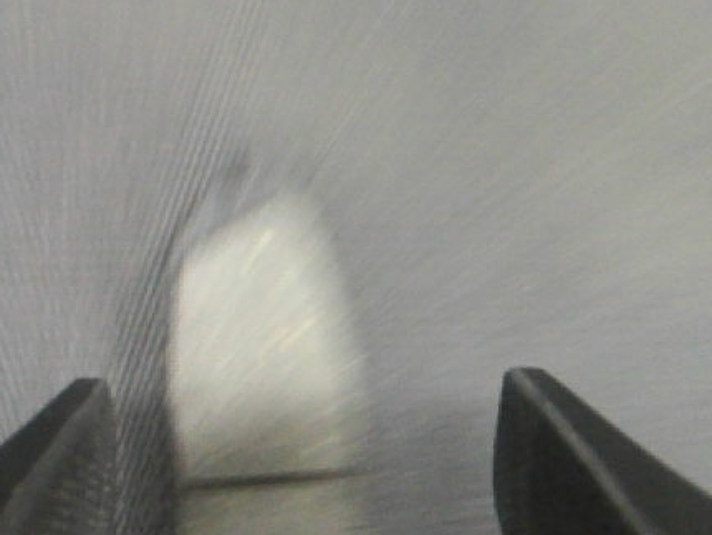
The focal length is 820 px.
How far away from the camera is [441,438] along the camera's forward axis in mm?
188

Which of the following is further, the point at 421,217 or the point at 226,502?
the point at 421,217

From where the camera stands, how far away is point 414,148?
187 millimetres

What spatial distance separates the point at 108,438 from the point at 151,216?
71mm

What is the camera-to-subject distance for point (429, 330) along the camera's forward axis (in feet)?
0.62

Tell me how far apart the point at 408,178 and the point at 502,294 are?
3.5cm

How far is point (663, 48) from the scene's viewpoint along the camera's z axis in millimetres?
203

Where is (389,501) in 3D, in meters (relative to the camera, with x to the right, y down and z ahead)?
(0.007, 0.052, 0.185)

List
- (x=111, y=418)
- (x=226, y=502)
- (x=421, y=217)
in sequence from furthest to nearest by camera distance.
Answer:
(x=421, y=217)
(x=226, y=502)
(x=111, y=418)

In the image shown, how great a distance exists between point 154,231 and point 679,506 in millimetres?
118

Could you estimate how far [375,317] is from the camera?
18.4 cm

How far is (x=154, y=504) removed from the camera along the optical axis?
6.53 inches

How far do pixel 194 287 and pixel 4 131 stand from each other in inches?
2.02

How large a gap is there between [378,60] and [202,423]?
0.09 metres

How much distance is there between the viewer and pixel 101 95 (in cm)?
16.9

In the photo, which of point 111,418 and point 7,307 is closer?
point 111,418

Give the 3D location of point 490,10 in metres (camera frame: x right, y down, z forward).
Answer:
(0.032, -0.060, 0.192)

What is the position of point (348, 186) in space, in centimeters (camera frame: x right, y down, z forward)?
(-0.2, -1.8, 18.3)

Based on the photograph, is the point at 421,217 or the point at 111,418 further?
the point at 421,217

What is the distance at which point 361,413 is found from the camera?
0.18 m

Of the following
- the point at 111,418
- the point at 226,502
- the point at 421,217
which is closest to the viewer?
the point at 111,418

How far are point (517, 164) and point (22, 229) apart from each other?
0.366ft

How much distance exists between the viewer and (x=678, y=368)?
0.20m
